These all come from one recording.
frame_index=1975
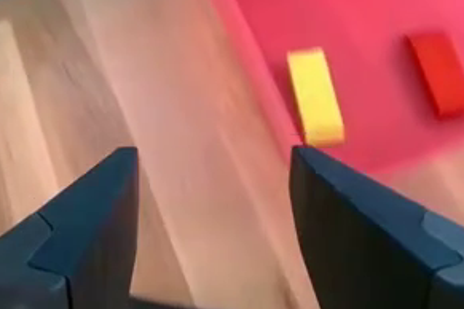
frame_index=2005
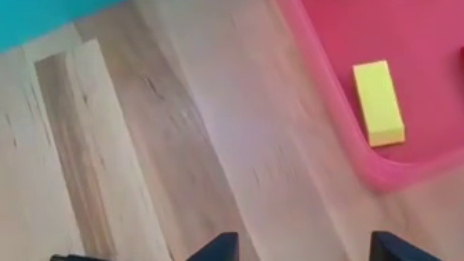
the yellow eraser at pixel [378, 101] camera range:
25.5 cm
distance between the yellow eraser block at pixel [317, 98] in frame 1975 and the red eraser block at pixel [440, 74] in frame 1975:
6.5 cm
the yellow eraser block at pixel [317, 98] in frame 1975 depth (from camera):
26.8 cm
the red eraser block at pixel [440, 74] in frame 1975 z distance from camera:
26.7 cm
